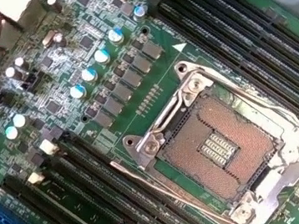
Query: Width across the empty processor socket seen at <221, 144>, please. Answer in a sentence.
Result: To grasp the empty processor socket seen at <221, 144>, the gripper must open about 5.8cm.
